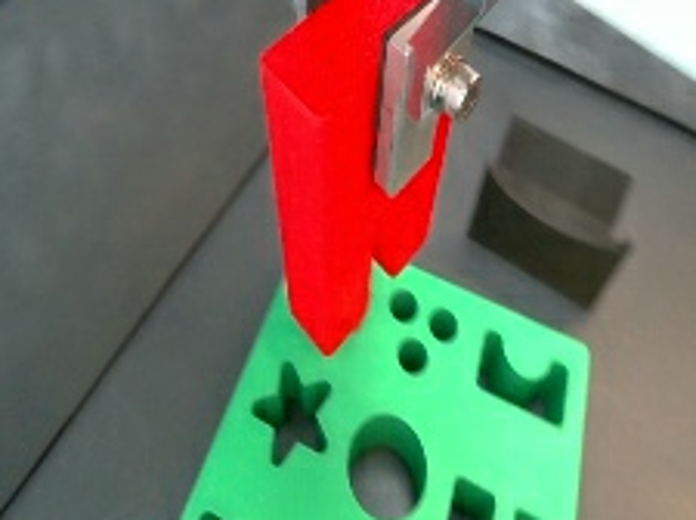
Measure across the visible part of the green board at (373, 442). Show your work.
Real size ≈ 24.6 cm
Edges: (214, 442), (580, 442)
Apparent size = 580 − 214 = 366 px
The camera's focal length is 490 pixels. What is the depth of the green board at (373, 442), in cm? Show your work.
Distance = focal length × real size ÷ apparent size = 490 × 24.6 ÷ 366 = 32.9 cm
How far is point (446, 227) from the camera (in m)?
0.469
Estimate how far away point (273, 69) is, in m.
0.127
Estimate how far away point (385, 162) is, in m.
0.139
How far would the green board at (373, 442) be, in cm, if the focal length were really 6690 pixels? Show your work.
Distance = focal length × real size ÷ apparent size = 6690 × 24.6 ÷ 366 = 449.7 cm
